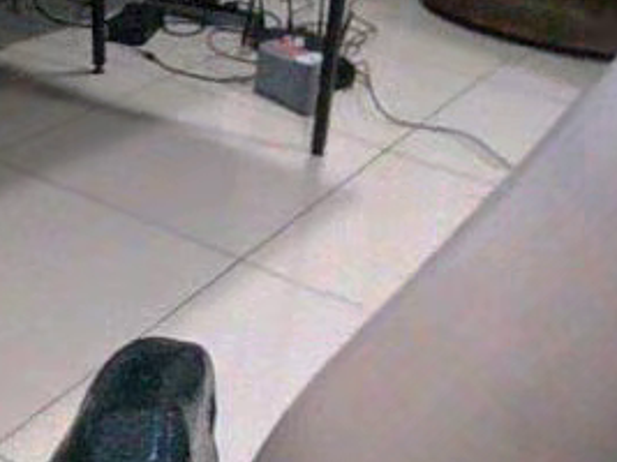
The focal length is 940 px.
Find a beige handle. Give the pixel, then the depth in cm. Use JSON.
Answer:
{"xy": [583, 421], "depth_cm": 6.2}

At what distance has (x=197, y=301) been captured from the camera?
45.51 inches

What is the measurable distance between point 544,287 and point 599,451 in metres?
0.011

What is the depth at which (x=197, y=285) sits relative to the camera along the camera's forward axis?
3.884 feet

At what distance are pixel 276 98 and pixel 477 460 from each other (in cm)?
162.2

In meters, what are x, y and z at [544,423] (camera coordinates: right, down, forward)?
(0.016, 0.013, 0.063)

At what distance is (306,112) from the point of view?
1632mm

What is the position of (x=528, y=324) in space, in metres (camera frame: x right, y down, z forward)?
(0.015, 0.007, 0.065)

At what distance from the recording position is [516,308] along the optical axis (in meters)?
0.066

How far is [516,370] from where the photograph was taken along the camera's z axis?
0.212ft

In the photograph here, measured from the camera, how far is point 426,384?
68mm

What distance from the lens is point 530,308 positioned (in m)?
0.065

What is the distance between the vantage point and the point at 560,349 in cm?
6.3
